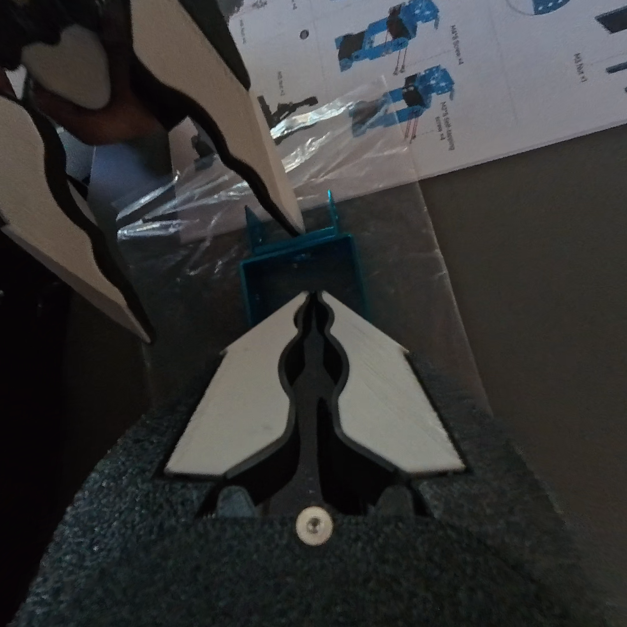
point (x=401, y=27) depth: 17 centimetres
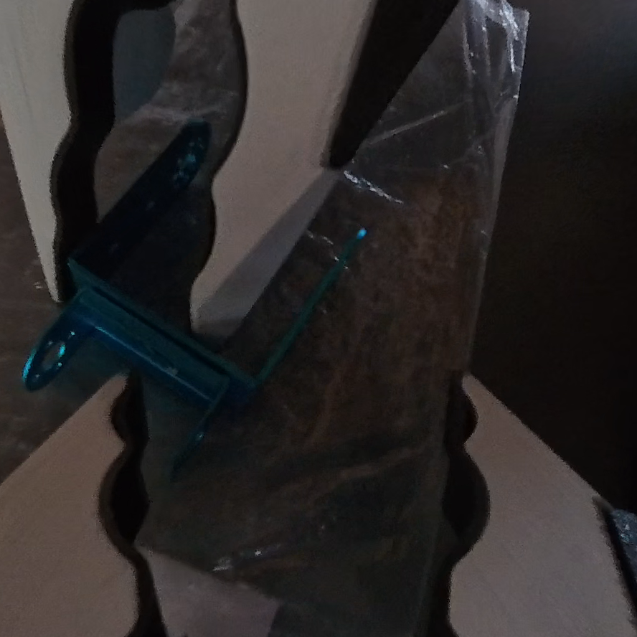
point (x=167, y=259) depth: 18 centimetres
